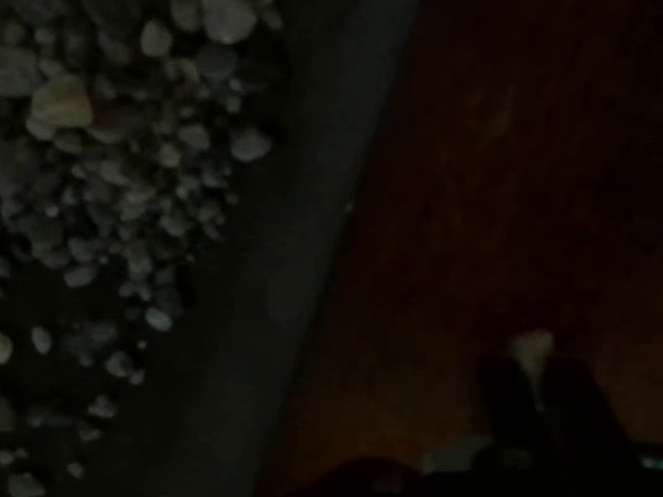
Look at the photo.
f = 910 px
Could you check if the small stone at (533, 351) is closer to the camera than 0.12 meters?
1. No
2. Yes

1. No

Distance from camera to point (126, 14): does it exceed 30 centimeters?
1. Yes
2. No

2. No

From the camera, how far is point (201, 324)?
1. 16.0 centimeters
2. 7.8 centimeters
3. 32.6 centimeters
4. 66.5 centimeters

1. 16.0 centimeters

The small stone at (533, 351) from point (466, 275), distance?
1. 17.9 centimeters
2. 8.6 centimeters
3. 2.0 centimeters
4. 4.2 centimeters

3. 2.0 centimeters

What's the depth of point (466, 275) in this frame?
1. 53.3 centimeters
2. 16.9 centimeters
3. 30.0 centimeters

2. 16.9 centimeters

